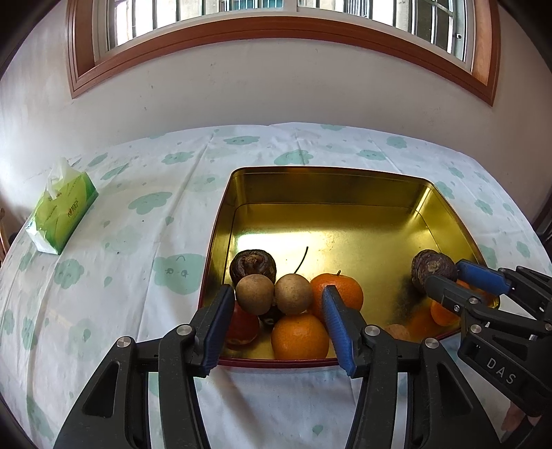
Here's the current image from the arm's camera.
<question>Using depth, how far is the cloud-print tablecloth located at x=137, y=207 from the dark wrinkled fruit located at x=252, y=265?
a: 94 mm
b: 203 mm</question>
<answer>b</answer>
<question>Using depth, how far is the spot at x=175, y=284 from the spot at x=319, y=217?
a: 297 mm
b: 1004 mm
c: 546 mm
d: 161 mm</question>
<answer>d</answer>
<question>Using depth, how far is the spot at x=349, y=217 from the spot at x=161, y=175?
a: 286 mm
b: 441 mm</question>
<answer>a</answer>
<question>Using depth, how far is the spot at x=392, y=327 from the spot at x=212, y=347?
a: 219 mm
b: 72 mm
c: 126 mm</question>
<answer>c</answer>
